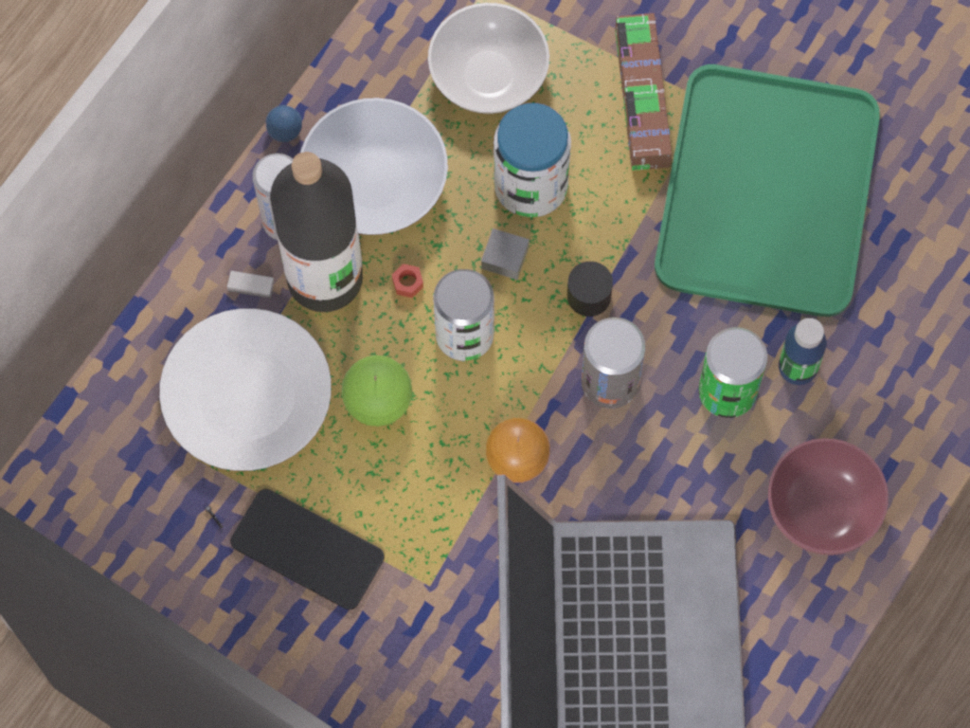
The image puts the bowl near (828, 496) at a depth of 287 cm.
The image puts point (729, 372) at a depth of 279 cm.
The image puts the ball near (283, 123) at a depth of 298 cm.
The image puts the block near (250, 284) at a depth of 294 cm.
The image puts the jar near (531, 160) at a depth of 286 cm.
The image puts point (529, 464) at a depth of 283 cm.
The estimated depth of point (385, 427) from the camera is 290 cm.
